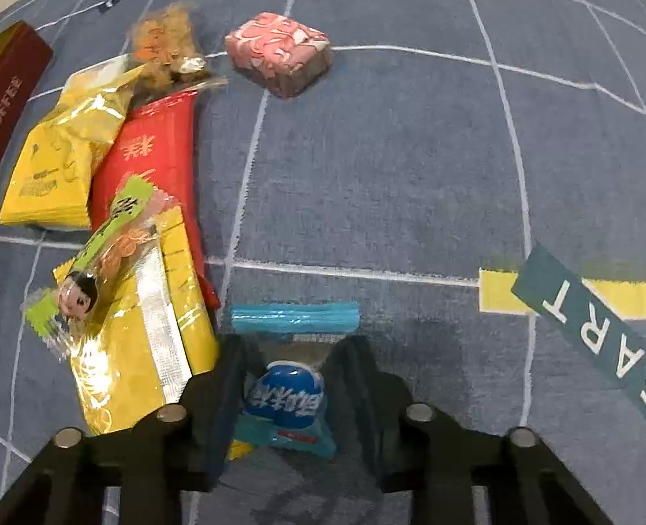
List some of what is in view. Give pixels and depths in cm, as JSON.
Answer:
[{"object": "blue snack packet", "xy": [291, 399], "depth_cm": 10.3}, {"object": "red pack", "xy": [158, 163], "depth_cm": 14.2}, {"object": "pink wrapped block", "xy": [279, 53], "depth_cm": 14.5}]

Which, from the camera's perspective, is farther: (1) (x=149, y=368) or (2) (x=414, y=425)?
(1) (x=149, y=368)

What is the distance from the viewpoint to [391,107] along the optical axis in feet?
0.516

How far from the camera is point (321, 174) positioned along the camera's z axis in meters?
0.150

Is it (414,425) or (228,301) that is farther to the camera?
(228,301)

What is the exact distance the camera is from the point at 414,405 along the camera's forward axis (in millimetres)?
81

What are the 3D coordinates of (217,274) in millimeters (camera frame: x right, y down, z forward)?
(-43, 5, 142)

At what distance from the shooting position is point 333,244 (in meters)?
0.142

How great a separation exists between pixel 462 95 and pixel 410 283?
102 mm

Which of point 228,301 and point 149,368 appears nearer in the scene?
point 149,368

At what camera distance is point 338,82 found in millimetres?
164

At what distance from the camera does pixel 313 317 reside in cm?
11.5

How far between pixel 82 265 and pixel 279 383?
83 mm

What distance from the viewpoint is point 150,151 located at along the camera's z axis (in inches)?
5.63

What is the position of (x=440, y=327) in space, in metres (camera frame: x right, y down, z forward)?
(0.045, 0.025, 0.129)

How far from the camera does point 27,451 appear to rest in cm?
12.4

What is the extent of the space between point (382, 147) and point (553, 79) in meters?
0.124
